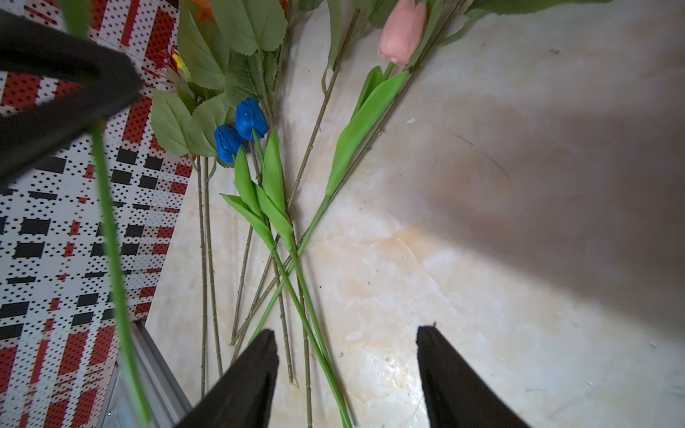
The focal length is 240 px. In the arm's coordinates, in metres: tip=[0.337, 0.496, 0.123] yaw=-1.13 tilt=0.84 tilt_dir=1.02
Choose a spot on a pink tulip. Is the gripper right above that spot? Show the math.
Pink tulip: pixel (402, 31)
Where the gripper would land: (419, 307)
Gap right in the image ≈ 0.008 m (as if seen from straight overhead; perspective puts the point's pixel left of the landing spot)
Gap up in the image ≈ 0.196 m
Image right, in the arm's axes = (cos(yaw), sin(yaw)) = (cos(-1.13), sin(-1.13)) = (0.427, -0.904)
Image up, in the arm's axes = (-sin(yaw), cos(yaw)) = (0.904, 0.427)
Move = gap right · image right + gap up · image up = 0.008 · (0.427, -0.904) + 0.196 · (0.904, 0.427) = (0.181, 0.076) m
Target = tip + move = (0.337, 0.496) + (0.181, 0.076) = (0.518, 0.572) m
Distance to move = √(0.181² + 0.076²) = 0.196 m
Lined up (within 0.02 m)? 0.196 ≥ 0.02, so no
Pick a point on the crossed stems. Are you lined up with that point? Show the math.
Crossed stems: pixel (297, 267)
Where the gripper would land: (419, 307)
Gap right in the image ≈ -0.111 m
Gap up in the image ≈ 0.027 m
Image right, in the arm's axes = (cos(yaw), sin(yaw)) = (cos(-1.13), sin(-1.13)) = (0.427, -0.904)
Image up, in the arm's axes = (-sin(yaw), cos(yaw)) = (0.904, 0.427)
Move = gap right · image right + gap up · image up = -0.111 · (0.427, -0.904) + 0.027 · (0.904, 0.427) = (-0.023, 0.112) m
Target = tip + move = (0.337, 0.496) + (-0.023, 0.112) = (0.314, 0.608) m
Distance to move = √((-0.023)² + 0.112²) = 0.114 m
Lined up (within 0.02 m)? 0.114 ≥ 0.02, so no
